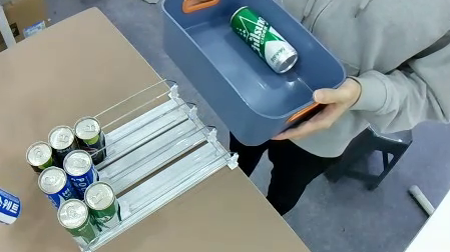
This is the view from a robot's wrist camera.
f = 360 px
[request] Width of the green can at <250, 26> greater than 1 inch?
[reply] yes
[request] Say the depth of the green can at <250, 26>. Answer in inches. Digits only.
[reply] 23.9
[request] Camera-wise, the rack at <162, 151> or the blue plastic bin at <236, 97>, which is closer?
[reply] blue plastic bin
